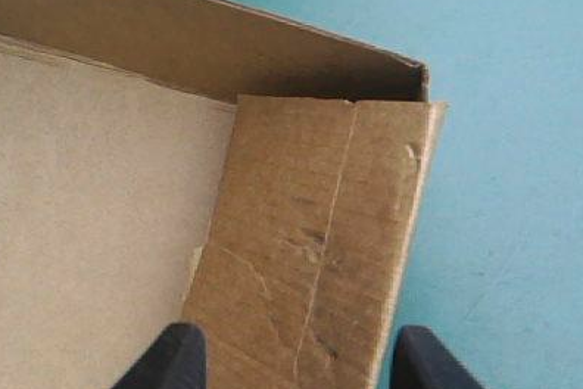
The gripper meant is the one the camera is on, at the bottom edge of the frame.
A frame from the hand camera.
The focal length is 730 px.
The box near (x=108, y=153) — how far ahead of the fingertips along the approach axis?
18.1 centimeters
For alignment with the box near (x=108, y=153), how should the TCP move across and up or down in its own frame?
left 7.6 centimeters, down 2.0 centimeters
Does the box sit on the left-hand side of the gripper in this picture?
yes
